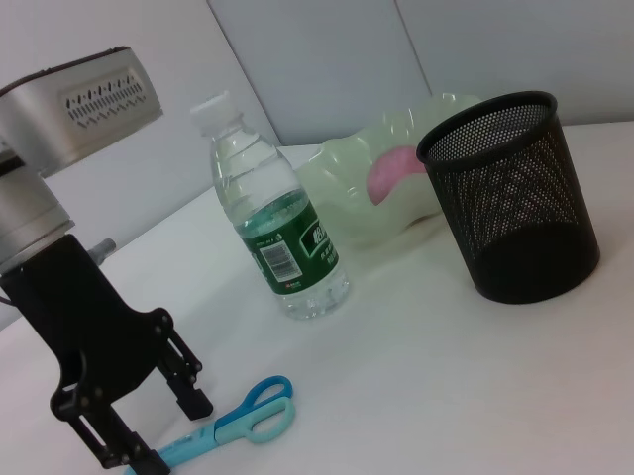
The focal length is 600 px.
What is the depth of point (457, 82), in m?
0.642
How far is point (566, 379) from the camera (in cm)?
30.3
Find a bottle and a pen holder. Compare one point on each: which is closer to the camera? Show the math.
Bottle: at (267, 207), depth ~ 42.1 cm
Pen holder: at (498, 163), depth ~ 32.5 cm
Depths: 32.5 < 42.1
Closer to the camera: pen holder
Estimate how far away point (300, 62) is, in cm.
83.9
